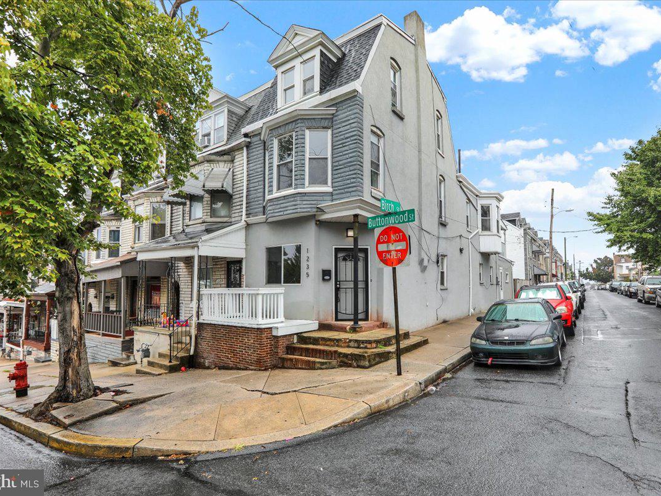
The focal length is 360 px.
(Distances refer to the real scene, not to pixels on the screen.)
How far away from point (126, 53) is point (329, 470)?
28.6ft

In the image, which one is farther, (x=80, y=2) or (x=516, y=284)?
(x=516, y=284)

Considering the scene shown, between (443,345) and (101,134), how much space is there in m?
9.80

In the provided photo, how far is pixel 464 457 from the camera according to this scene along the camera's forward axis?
4082mm

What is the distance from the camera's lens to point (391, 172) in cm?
1233

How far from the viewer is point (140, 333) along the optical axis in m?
13.6

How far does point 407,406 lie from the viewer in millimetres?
5968

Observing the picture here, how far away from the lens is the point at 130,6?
775 cm

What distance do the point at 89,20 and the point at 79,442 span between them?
7671 mm

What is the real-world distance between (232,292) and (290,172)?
433 centimetres

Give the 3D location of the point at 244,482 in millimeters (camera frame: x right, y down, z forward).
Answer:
(-918, 2501, 3890)

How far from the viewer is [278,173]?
12259mm

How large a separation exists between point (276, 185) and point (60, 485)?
9.44m

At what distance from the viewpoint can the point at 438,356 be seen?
29.6ft

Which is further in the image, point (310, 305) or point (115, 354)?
point (115, 354)

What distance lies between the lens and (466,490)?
3.44m

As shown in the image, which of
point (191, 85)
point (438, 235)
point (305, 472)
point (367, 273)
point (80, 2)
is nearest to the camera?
point (305, 472)

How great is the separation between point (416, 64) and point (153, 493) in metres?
15.7

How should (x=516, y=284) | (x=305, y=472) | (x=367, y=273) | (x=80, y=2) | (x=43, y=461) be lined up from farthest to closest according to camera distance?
(x=516, y=284), (x=367, y=273), (x=80, y=2), (x=43, y=461), (x=305, y=472)

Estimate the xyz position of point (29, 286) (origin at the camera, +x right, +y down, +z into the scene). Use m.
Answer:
(-5.77, 0.73, 7.03)

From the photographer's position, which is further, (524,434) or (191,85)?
(191,85)

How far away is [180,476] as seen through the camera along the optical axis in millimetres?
4153

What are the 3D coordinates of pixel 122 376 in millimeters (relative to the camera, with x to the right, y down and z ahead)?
(-6206, 3848, 10937)
